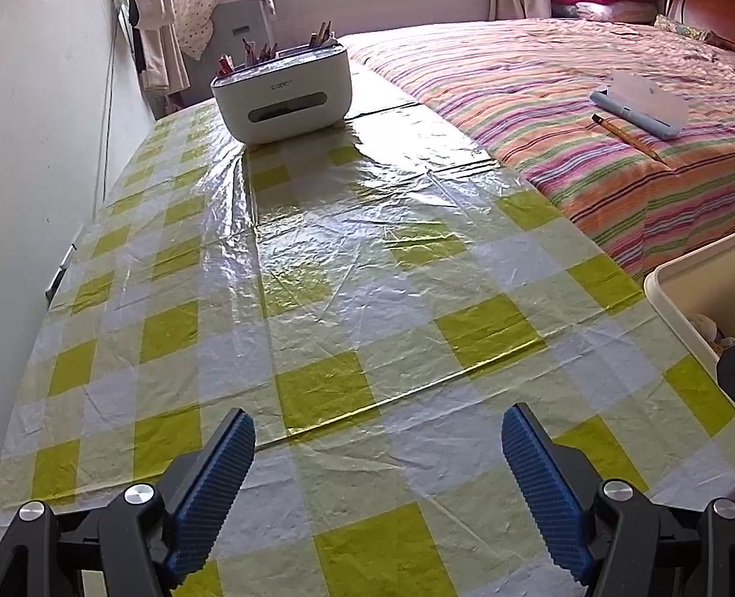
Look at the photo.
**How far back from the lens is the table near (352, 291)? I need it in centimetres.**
31.2

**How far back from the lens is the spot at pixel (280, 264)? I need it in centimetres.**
35.6

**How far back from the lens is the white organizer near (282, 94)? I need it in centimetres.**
50.9

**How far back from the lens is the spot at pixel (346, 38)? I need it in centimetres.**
131.9

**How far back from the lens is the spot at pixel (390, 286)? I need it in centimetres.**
30.9

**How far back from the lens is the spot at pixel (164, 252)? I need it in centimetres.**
41.2

